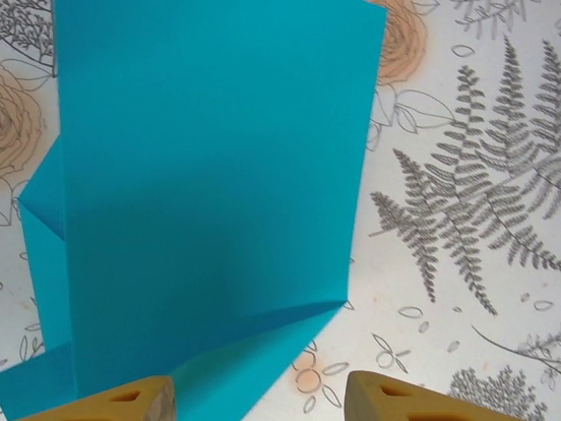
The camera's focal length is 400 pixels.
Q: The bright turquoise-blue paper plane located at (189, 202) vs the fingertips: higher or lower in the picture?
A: higher
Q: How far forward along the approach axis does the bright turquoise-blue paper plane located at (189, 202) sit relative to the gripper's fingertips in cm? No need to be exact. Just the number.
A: 6
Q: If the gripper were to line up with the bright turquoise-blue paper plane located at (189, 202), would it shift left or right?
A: left
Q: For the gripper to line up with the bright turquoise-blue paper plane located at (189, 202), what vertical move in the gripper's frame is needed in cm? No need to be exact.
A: 3 up
